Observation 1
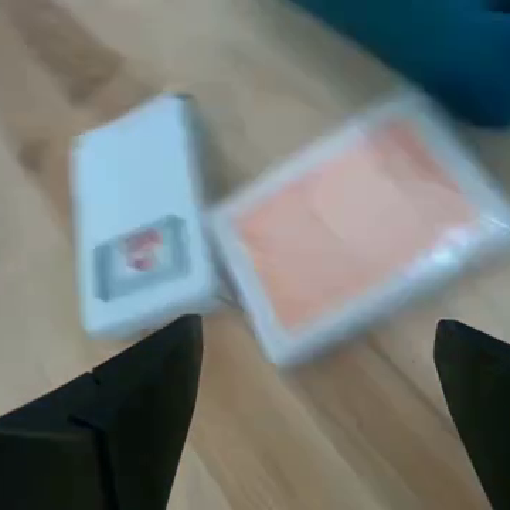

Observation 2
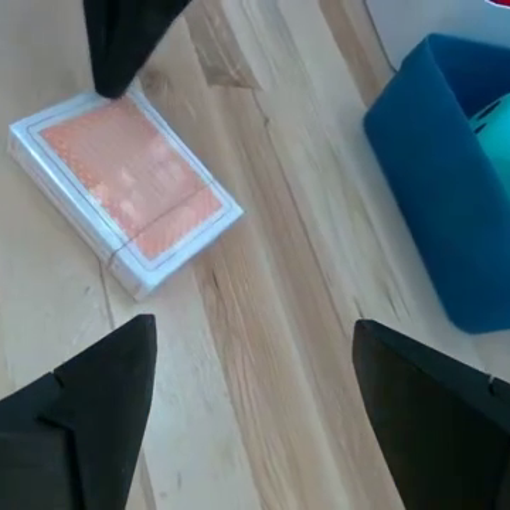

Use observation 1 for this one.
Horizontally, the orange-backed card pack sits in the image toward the right.
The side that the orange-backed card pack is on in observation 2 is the left.
